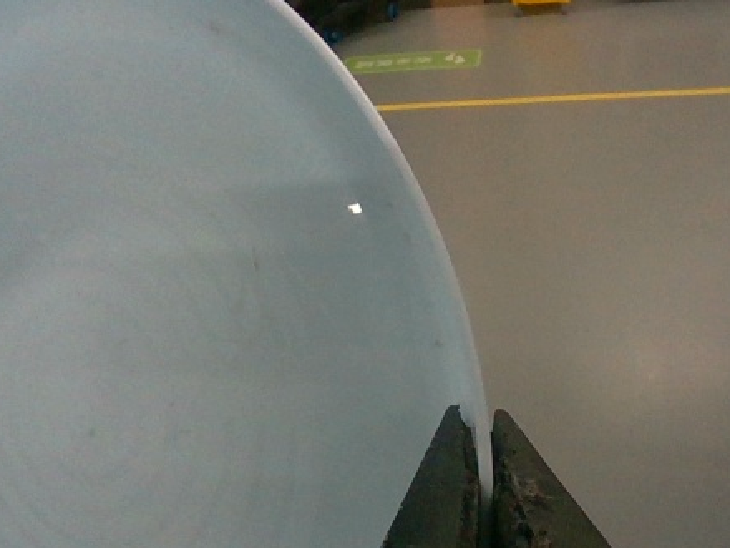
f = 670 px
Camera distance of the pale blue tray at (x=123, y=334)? The pale blue tray at (x=123, y=334) sits about 5.2 inches away.
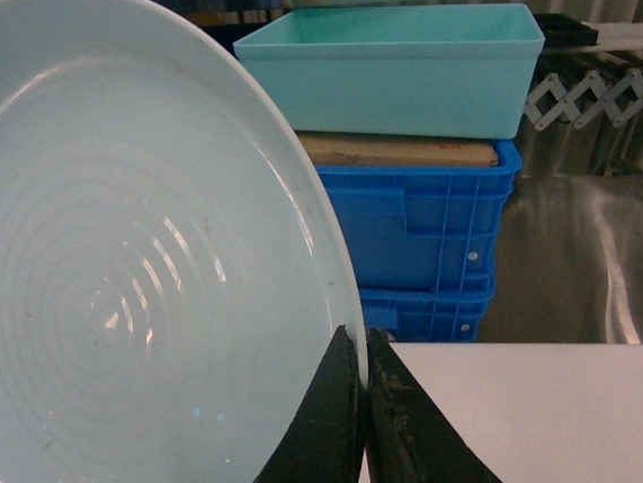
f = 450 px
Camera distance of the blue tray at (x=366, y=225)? The blue tray at (x=366, y=225) sits about 19.0 inches away.
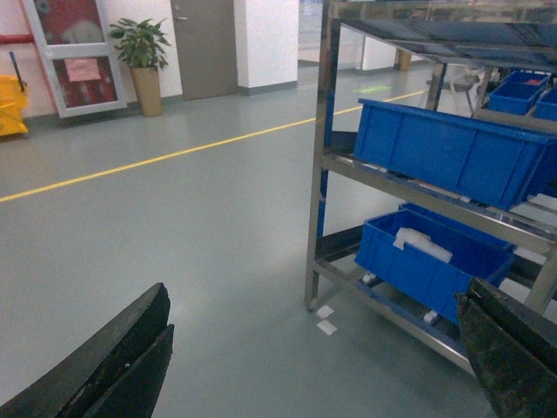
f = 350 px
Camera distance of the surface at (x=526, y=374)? The surface at (x=526, y=374) sits about 2.9 inches away.
